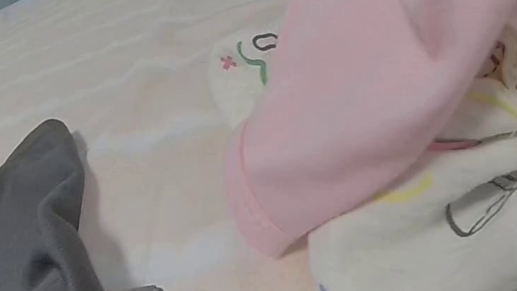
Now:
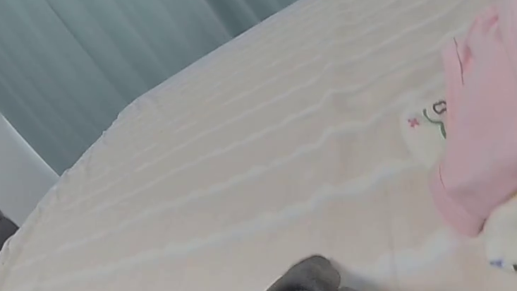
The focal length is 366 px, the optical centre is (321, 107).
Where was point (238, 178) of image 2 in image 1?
[29, 112]
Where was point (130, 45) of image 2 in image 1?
out of view
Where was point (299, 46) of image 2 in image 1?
out of view
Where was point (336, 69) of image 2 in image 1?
out of view
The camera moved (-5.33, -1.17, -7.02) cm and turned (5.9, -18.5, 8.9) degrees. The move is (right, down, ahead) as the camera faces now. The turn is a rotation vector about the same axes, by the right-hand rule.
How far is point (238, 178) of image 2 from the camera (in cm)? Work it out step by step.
In image 1: (29, 112)
Lens distortion: too large to triangulate
Depth ≈ 37.1 cm
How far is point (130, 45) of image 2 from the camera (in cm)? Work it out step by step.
In image 1: out of view, so can't triangulate
Depth ≈ 164.4 cm
